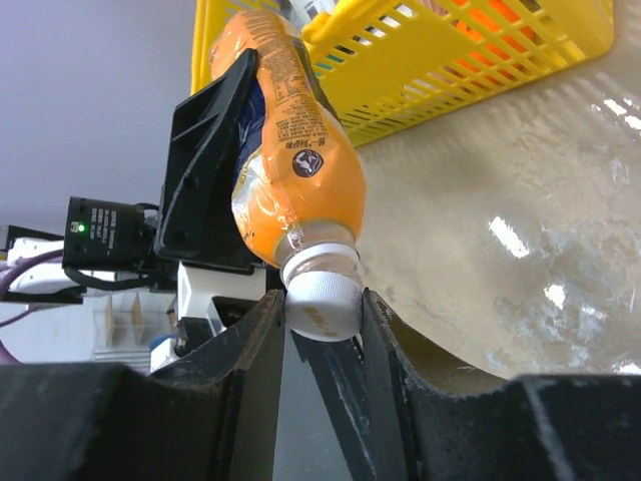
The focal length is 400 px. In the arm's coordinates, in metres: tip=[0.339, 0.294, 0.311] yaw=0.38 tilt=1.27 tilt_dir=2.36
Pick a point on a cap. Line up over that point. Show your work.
Cap: at (324, 303)
Going straight down, the gripper lands at: (324, 293)
Gap right in the image ~ 0.006 m
Gap up in the image ~ -0.004 m
Image right, in the arm's axes = (cos(yaw), sin(yaw)) = (cos(0.38), sin(0.38)) = (0.929, 0.371)
Image up, in the arm's axes = (-sin(yaw), cos(yaw)) = (-0.371, 0.929)
Move = gap right * image right + gap up * image up = 0.006 * (0.929, 0.371) + (-0.004) * (-0.371, 0.929) = (0.007, -0.001) m
Target = tip + move = (0.339, 0.294) + (0.007, -0.001) = (0.346, 0.293) m
Distance to move = sqrt(0.007**2 + (-0.001)**2) = 0.007 m
Lined up already (within 0.02 m)? 0.007 < 0.02, so yes
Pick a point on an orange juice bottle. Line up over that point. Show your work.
Orange juice bottle: at (298, 187)
Going straight down, the gripper lands at: (324, 293)
Gap right in the image ~ -0.011 m
Gap up in the image ~ 0.044 m
Image right, in the arm's axes = (cos(yaw), sin(yaw)) = (cos(0.38), sin(0.38)) = (0.929, 0.371)
Image up, in the arm's axes = (-sin(yaw), cos(yaw)) = (-0.371, 0.929)
Move = gap right * image right + gap up * image up = -0.011 * (0.929, 0.371) + 0.044 * (-0.371, 0.929) = (-0.027, 0.037) m
Target = tip + move = (0.339, 0.294) + (-0.027, 0.037) = (0.312, 0.331) m
Distance to move = sqrt((-0.027)**2 + 0.037**2) = 0.046 m
Lined up already (within 0.02 m)? 0.046 >= 0.02, so no
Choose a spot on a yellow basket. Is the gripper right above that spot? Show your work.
Yellow basket: at (397, 65)
Going straight down, the gripper lands at: (324, 293)
Gap right in the image ~ -0.084 m (measured in the arm's xy plane; from this camera angle, the point appears right of the landing spot)
Gap up in the image ~ 0.209 m
Image right, in the arm's axes = (cos(yaw), sin(yaw)) = (cos(0.38), sin(0.38)) = (0.929, 0.371)
Image up, in the arm's axes = (-sin(yaw), cos(yaw)) = (-0.371, 0.929)
Move = gap right * image right + gap up * image up = -0.084 * (0.929, 0.371) + 0.209 * (-0.371, 0.929) = (-0.156, 0.163) m
Target = tip + move = (0.339, 0.294) + (-0.156, 0.163) = (0.183, 0.457) m
Distance to move = sqrt((-0.156)**2 + 0.163**2) = 0.226 m
Lined up (within 0.02 m)? 0.226 >= 0.02, so no
